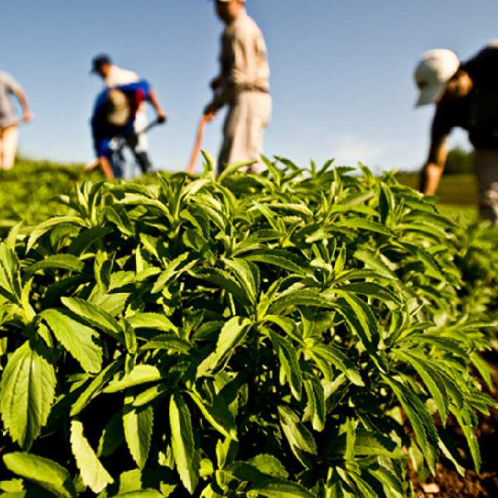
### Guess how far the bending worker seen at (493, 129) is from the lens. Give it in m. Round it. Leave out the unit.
2.4

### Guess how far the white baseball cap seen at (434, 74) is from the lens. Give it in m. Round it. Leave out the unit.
2.1

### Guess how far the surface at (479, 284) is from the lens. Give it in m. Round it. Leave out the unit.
1.5

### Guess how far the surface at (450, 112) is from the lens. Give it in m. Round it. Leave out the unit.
2.3

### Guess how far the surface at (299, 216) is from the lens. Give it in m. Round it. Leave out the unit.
1.0

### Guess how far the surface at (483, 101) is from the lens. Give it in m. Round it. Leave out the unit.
2.3

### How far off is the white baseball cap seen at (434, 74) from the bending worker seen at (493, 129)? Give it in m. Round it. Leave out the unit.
0.5

